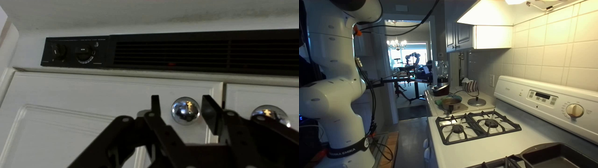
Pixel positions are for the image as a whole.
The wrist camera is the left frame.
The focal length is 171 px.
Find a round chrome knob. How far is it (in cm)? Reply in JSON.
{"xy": [186, 110], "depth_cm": 19.0}
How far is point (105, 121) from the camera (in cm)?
23.6
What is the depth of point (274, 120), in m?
0.12
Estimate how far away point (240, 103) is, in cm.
19.4
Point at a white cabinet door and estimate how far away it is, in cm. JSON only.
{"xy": [70, 93], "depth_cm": 27.0}
